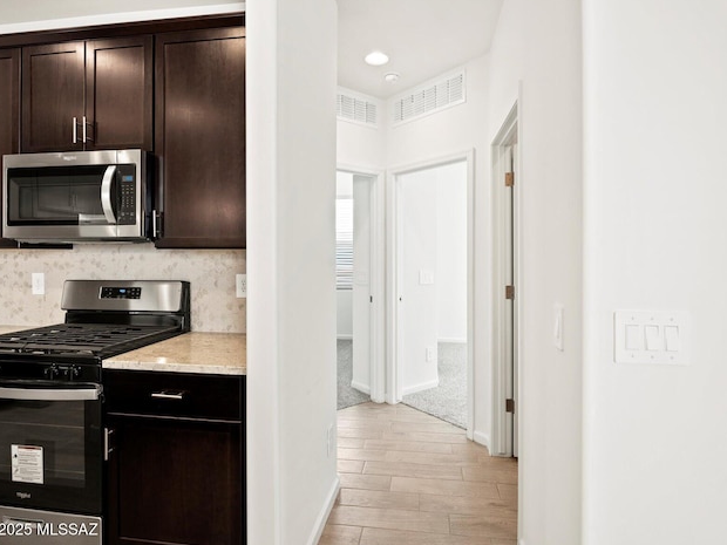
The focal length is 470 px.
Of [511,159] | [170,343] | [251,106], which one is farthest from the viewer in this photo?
[511,159]

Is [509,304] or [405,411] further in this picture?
[405,411]

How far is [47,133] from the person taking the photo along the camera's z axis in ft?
7.45

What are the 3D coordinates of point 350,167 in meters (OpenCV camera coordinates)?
(-0.11, -0.89, 3.94)

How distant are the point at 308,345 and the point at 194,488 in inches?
27.6

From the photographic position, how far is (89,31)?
7.22 ft

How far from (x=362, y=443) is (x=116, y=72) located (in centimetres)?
271

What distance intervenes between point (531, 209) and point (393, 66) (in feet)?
6.97

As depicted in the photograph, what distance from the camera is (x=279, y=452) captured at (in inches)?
65.3

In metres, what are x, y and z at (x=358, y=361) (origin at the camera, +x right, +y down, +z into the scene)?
(-0.05, 0.88, 4.63)

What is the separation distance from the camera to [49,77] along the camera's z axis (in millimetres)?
2263

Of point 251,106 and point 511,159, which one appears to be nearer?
point 251,106

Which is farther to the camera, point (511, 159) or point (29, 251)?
point (511, 159)

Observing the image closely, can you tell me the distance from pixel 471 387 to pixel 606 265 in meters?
2.40

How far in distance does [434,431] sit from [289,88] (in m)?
2.76

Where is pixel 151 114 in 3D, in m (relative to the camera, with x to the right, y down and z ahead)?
(-0.98, -0.73, 2.16)

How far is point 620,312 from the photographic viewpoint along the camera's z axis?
121 cm

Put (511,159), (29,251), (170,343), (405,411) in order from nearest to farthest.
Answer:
(170,343) < (29,251) < (511,159) < (405,411)

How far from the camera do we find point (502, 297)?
3.18m

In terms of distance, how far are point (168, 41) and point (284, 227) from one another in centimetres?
115

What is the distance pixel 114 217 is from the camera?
2112 millimetres

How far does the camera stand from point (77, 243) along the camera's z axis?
8.22 feet

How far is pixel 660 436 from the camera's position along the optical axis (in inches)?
47.5
